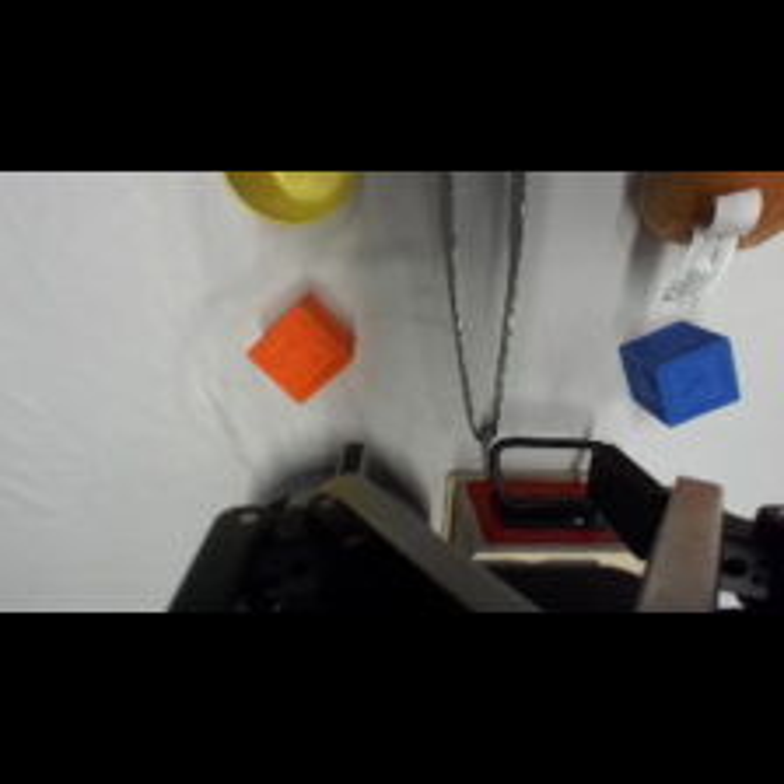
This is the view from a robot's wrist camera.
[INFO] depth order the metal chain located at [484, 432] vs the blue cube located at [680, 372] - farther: the metal chain
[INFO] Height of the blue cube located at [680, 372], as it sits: 50 millimeters
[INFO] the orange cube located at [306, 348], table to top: 51 millimeters
